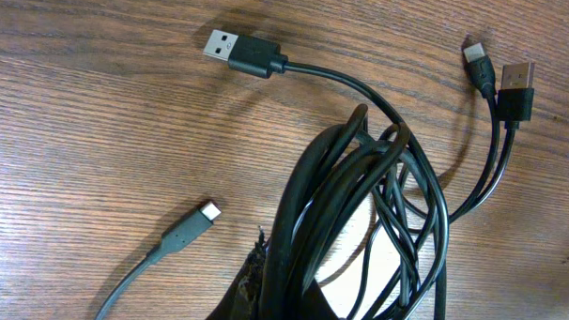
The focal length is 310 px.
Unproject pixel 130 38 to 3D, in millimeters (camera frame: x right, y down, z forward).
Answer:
(-63, -50, 124)

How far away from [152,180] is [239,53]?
7.1cm

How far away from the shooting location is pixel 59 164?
0.430 feet

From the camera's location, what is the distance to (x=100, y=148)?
13.3cm

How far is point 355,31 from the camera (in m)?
0.144

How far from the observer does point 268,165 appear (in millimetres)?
153

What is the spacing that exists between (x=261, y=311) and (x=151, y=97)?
4.19 inches

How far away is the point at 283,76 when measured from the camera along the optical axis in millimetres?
142

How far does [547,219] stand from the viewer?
0.687 ft

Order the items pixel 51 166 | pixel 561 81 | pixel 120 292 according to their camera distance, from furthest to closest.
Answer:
pixel 561 81 > pixel 120 292 > pixel 51 166

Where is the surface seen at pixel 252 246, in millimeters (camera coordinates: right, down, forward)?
(-17, 46, 164)

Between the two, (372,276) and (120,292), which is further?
(372,276)

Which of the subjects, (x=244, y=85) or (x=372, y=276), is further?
(x=372, y=276)

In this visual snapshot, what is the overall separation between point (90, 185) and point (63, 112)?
3.4 cm

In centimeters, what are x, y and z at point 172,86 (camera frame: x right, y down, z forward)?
(-4.9, -3.2, 13.3)

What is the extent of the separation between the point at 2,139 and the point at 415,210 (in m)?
0.202

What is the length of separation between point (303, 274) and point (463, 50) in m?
0.152

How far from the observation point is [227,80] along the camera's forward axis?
0.137 metres

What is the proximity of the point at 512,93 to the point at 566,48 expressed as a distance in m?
0.059

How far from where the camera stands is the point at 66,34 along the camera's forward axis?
11.9 cm

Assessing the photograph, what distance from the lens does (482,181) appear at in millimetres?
176

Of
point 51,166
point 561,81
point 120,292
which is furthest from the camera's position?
point 561,81

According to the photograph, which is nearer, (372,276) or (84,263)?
(84,263)
